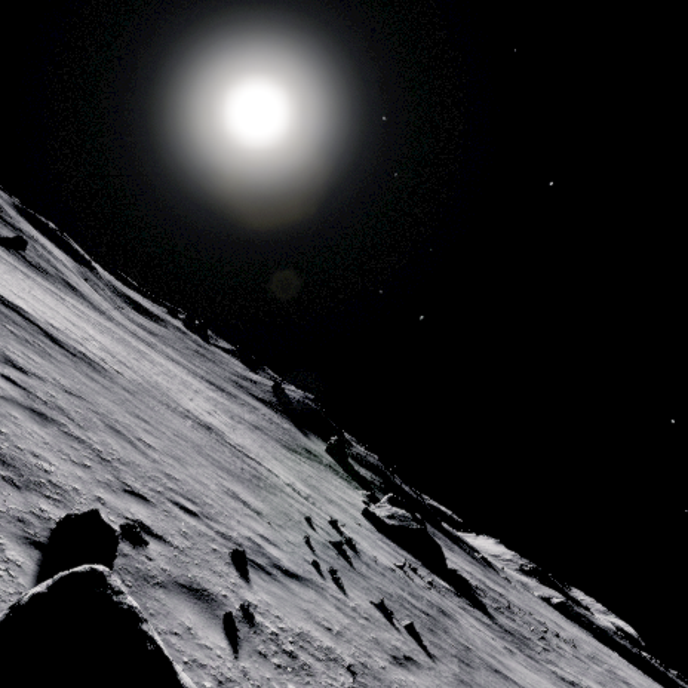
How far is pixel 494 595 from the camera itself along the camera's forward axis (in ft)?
125

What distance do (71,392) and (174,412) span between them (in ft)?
24.1

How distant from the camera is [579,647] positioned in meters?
42.7

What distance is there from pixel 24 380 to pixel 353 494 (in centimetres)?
3727

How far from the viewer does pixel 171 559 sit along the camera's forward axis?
19.1 ft

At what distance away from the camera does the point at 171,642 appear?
427cm

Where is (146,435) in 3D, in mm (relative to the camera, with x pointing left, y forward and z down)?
(4798, 10977, 2196)

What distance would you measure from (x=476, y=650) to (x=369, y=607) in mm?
5865

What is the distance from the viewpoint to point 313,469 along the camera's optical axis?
4095cm

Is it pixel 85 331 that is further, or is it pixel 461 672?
pixel 85 331

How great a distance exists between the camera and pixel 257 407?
63.7m

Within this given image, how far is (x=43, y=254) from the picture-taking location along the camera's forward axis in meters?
50.7

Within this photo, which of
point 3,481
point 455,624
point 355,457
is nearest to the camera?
point 3,481

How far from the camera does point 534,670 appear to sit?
18.7 m

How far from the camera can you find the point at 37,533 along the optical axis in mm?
4314

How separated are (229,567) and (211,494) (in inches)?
131

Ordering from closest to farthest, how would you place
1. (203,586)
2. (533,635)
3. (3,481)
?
(3,481), (203,586), (533,635)

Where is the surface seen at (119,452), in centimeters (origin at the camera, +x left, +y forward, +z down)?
(414, 831, 200)

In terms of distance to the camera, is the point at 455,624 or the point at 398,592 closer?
the point at 398,592

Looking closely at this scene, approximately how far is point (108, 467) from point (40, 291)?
22.3 m

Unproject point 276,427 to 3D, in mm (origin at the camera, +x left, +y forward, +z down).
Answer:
(8366, 56243, 9992)

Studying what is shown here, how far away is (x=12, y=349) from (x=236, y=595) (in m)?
7.66

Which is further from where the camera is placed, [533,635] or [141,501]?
[533,635]
